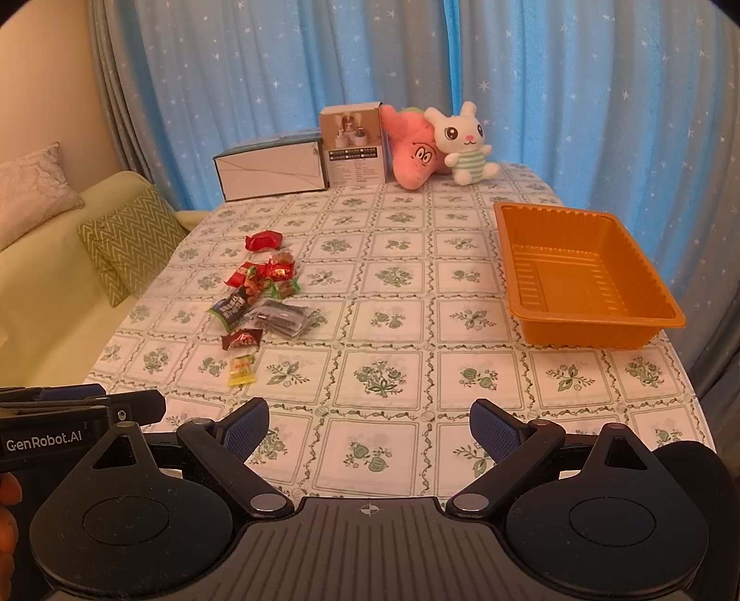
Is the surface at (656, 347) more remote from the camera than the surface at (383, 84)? No.
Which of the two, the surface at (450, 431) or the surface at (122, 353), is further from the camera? The surface at (122, 353).
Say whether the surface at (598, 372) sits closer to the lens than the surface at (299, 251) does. Yes.
